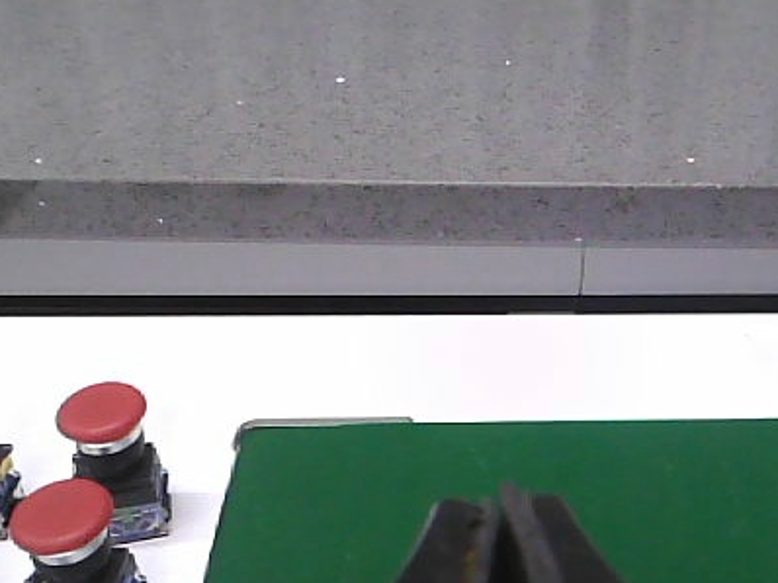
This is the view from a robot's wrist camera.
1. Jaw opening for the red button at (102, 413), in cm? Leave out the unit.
3.6
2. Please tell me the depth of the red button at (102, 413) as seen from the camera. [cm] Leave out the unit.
43.0
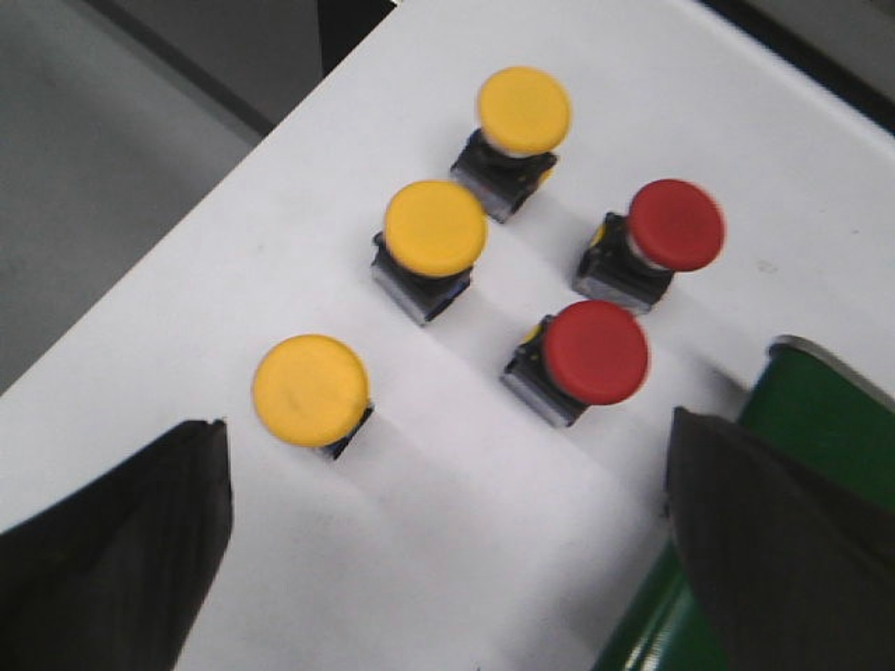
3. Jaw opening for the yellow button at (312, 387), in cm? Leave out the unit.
3.7
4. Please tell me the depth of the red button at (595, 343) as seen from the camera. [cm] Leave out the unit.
24.6
